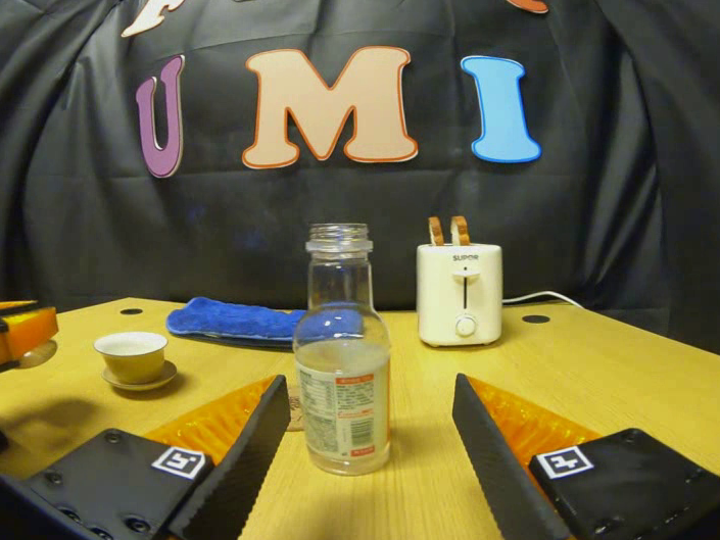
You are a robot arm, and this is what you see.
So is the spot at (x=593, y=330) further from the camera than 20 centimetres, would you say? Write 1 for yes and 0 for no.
1
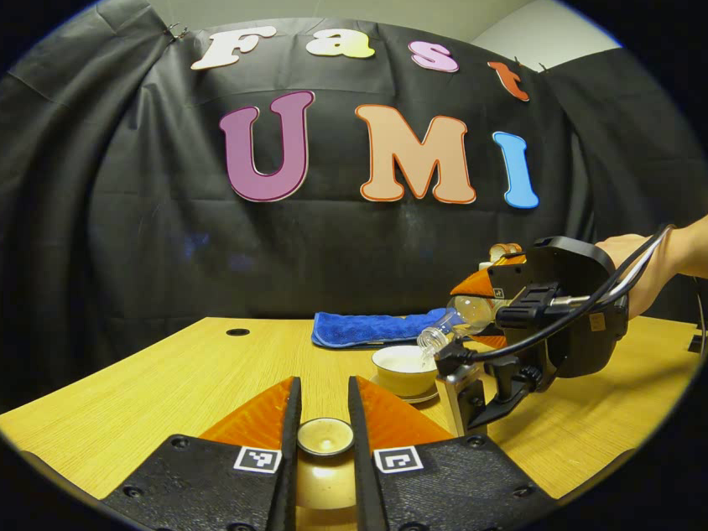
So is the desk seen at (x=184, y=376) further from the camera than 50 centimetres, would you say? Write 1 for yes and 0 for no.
0
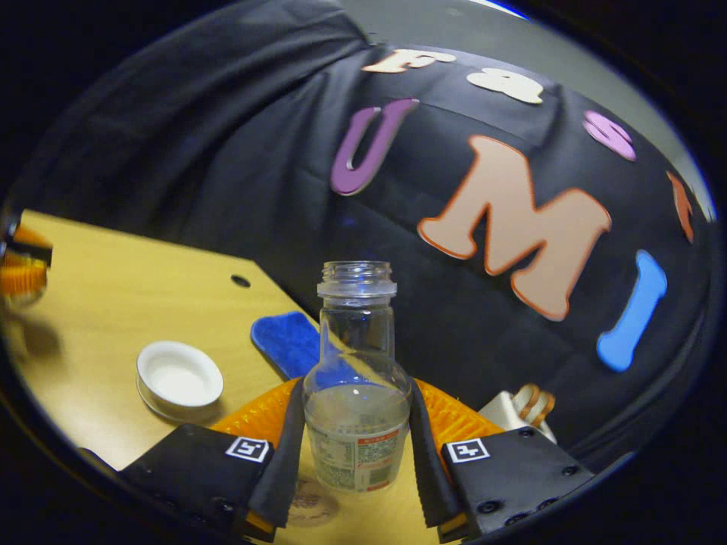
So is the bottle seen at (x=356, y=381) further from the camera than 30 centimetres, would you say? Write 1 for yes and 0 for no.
0
